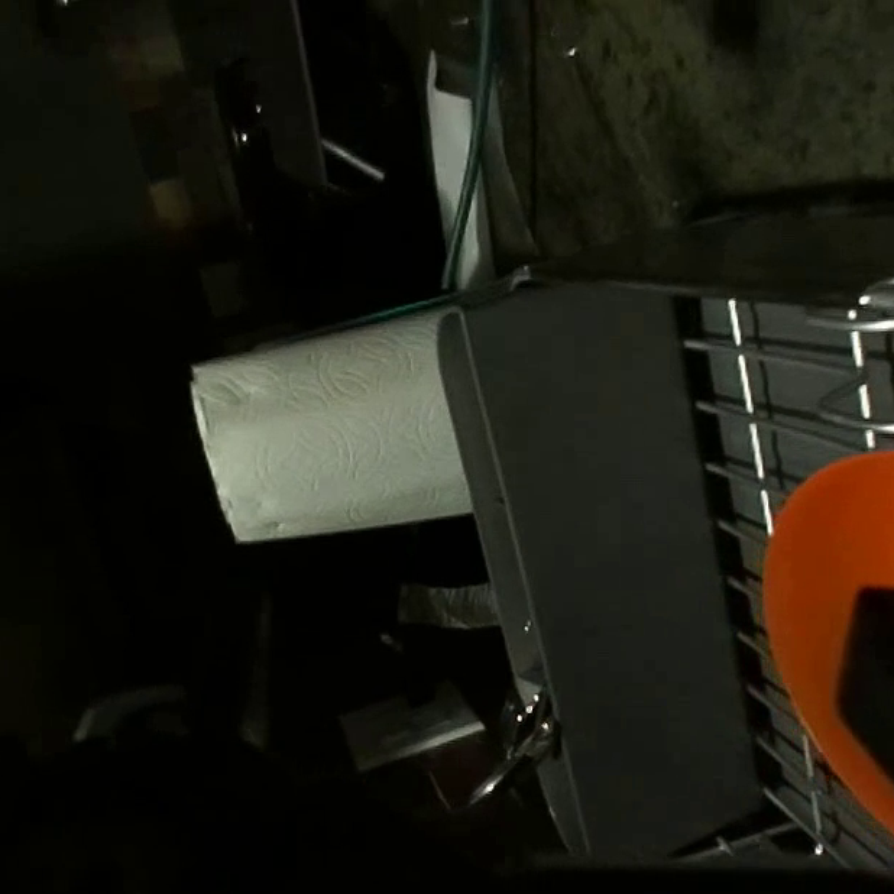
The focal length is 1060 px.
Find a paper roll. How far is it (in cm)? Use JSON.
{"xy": [336, 431], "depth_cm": 68.5}
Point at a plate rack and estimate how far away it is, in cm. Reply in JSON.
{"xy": [755, 424], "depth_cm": 46.5}
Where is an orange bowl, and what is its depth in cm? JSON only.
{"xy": [842, 566], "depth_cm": 34.4}
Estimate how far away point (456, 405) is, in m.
0.523
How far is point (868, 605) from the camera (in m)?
0.153
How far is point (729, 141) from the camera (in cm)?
50.7
